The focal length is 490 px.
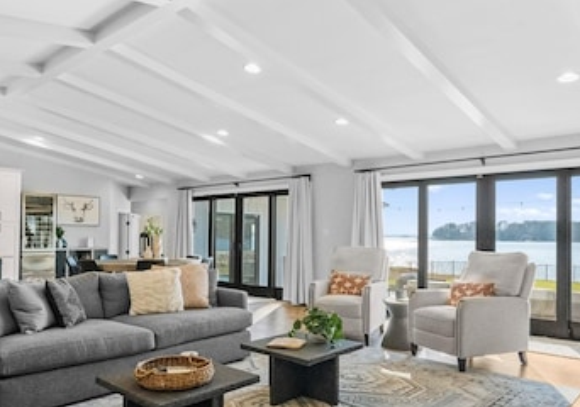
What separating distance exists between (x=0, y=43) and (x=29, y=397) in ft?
10.4

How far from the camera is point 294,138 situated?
6308 millimetres

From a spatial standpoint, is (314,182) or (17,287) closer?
(17,287)

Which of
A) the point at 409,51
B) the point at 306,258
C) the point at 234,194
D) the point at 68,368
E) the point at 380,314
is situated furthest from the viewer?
the point at 234,194

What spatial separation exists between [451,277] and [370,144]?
2081 mm

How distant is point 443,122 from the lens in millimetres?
5471

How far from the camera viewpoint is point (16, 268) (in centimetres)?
841

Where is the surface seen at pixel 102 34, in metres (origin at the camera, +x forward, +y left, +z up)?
(4.12, 1.55, 1.38)

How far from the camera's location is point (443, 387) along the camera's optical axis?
366 centimetres

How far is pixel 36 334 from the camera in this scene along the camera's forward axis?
3223mm

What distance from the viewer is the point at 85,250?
9871 millimetres

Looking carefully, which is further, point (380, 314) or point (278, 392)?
point (380, 314)

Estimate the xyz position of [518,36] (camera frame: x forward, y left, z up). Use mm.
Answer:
(3579, -1611, 1172)

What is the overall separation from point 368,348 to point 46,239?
22.6 feet

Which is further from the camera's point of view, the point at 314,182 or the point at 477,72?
the point at 314,182

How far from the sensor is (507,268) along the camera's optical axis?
4.62 meters

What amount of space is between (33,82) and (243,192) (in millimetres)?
4530

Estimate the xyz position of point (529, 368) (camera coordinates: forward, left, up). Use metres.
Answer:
(4.26, -2.09, -1.45)

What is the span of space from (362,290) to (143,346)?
2611 mm

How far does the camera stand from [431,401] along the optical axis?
3358 millimetres

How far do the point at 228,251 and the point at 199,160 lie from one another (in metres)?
2.22

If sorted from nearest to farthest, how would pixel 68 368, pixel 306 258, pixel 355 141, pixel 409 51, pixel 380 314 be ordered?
pixel 68 368
pixel 409 51
pixel 380 314
pixel 355 141
pixel 306 258

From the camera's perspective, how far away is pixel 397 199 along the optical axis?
7.19 metres
